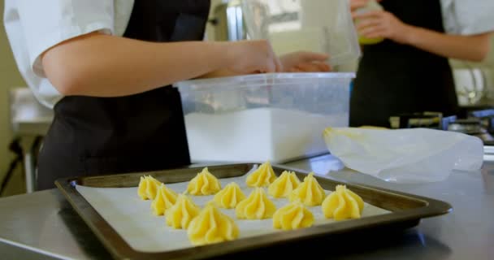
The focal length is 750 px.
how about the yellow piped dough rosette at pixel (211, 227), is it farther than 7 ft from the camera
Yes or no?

No.

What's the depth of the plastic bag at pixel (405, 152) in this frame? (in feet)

The camera is 4.4 ft from the plastic bag at pixel (405, 152).

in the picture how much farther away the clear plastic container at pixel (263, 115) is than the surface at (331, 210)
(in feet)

Looks like 1.4 ft.

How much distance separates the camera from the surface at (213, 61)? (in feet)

About 4.4 ft.

